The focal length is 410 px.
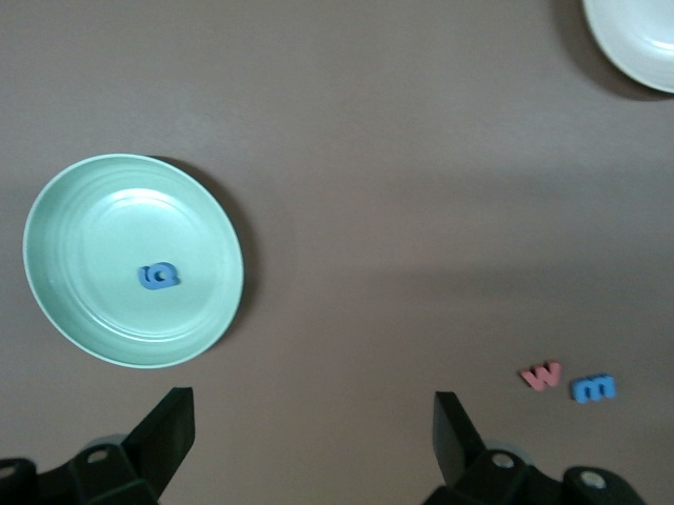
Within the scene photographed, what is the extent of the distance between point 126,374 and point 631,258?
50.9 centimetres

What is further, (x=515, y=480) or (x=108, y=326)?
(x=108, y=326)

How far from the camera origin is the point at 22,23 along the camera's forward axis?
13.65 inches

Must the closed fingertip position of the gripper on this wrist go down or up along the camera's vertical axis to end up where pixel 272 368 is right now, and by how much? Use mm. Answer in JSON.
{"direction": "down", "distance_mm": 51}

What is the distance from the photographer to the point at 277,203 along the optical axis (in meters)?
0.375

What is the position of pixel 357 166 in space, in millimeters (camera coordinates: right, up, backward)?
(15, 81, -367)

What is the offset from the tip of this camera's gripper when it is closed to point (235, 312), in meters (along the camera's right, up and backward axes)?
(-0.085, 0.011, -0.206)

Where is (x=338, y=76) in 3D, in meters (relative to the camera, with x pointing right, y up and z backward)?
(-0.001, 0.156, -0.350)

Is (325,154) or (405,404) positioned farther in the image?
(405,404)

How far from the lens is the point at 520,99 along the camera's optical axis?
13.84 inches

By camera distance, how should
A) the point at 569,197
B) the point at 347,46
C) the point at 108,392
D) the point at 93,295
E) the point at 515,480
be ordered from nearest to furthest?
the point at 515,480 → the point at 347,46 → the point at 569,197 → the point at 93,295 → the point at 108,392

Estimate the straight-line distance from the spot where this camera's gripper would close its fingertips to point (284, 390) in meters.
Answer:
0.268

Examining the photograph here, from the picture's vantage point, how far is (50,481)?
10.1 centimetres

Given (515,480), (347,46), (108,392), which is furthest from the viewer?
(108,392)

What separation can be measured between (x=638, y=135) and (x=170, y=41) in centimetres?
41.6

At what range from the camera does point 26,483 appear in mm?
96

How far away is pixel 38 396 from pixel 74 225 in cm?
19.4

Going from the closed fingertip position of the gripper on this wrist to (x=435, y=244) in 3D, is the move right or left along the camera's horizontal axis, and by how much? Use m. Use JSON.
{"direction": "right", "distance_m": 0.099}

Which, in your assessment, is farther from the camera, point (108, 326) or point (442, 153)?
point (108, 326)

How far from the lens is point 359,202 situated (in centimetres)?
37.3

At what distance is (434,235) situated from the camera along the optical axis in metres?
0.379

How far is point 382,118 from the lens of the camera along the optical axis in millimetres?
357

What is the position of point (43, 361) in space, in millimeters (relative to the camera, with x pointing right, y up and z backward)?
(-305, -107, -416)

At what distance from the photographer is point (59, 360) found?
16.35 inches

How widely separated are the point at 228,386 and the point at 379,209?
236mm

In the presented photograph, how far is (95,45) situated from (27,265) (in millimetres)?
203

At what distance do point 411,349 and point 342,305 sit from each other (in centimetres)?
8.2
